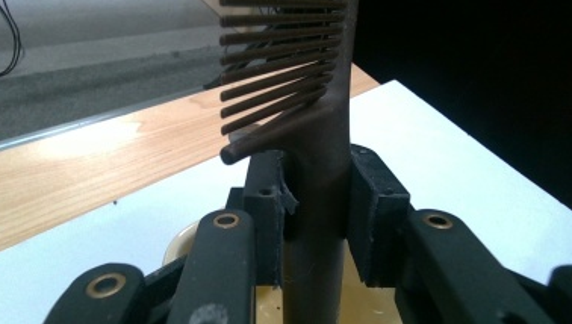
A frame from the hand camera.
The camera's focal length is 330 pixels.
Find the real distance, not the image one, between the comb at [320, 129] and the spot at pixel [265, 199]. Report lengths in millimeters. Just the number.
23

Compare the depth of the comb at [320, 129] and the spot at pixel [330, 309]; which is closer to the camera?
comb at [320, 129]

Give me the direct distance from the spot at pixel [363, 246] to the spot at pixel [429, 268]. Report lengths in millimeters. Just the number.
22

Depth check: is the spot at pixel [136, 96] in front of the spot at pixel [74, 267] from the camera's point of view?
no

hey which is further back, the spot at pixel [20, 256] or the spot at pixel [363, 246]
spot at pixel [20, 256]

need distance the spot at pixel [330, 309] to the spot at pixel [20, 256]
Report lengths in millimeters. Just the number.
202

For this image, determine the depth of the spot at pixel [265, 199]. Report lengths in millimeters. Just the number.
79

